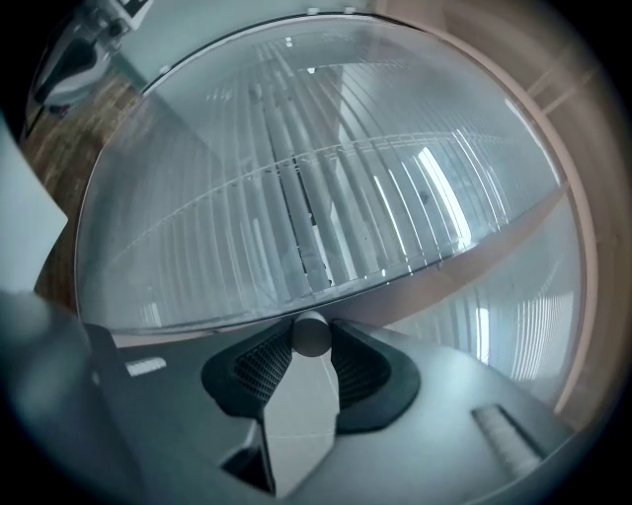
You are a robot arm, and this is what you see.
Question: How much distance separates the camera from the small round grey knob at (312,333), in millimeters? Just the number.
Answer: 99

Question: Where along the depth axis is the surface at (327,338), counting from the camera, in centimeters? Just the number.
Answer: 9.9

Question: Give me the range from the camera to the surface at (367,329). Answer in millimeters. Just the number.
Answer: 77

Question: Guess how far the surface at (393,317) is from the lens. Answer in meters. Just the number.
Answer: 0.105

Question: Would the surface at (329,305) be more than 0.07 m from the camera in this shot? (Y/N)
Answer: Y

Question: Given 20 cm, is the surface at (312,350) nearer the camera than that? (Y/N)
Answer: Y

